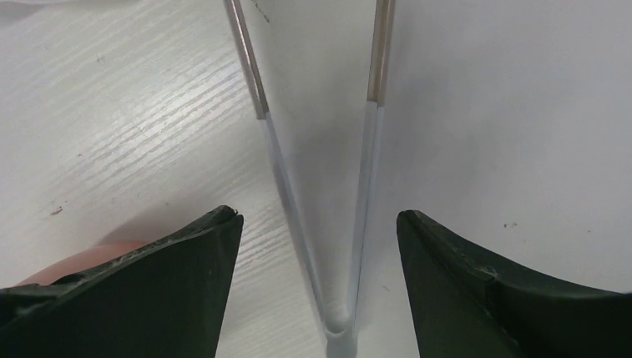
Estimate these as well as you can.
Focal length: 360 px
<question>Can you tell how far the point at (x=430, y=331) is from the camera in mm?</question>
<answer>It's roughly 106 millimeters from the lens.</answer>
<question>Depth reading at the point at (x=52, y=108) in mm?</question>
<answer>Roughly 181 millimeters from the viewpoint.</answer>
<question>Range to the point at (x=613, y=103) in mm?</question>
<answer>About 192 millimeters.</answer>
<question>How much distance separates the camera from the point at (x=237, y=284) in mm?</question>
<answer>212 millimeters from the camera.</answer>
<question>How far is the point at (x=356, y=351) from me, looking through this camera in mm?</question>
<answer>The depth is 227 millimeters.</answer>
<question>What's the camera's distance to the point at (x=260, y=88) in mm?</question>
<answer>Estimated at 183 millimeters.</answer>
